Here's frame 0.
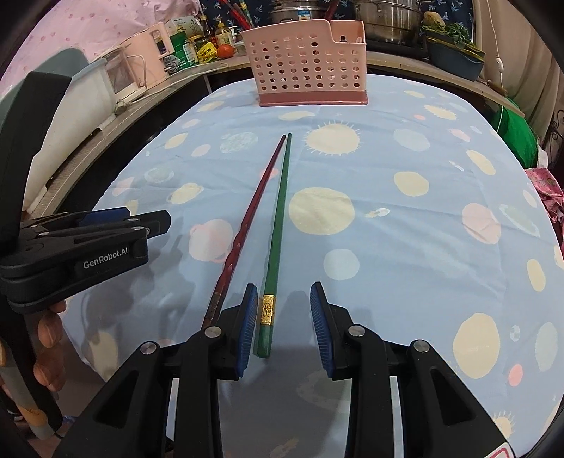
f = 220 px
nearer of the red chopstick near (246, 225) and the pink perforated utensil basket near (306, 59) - The red chopstick
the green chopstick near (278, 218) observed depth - 173 millimeters
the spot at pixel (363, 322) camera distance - 118 millimeters
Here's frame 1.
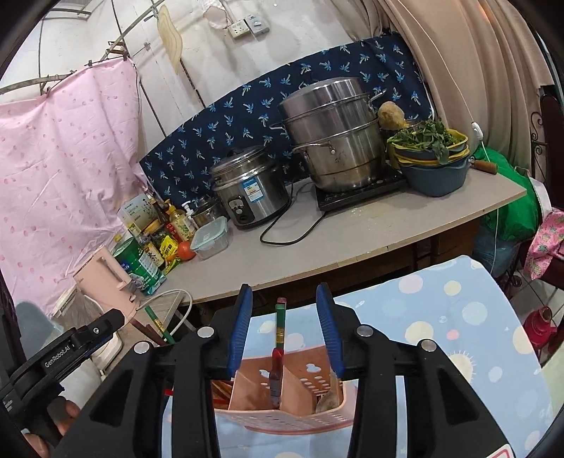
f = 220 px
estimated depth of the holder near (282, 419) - 164 millimeters
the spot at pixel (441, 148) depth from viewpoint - 367 millimeters
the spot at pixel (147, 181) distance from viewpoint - 1017 millimeters
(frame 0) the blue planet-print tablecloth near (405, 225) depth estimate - 150 millimeters
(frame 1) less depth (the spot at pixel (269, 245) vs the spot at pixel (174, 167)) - The spot at pixel (269, 245)
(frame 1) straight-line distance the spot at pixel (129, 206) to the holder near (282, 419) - 1099 millimeters
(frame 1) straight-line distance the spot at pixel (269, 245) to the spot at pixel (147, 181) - 877 millimeters
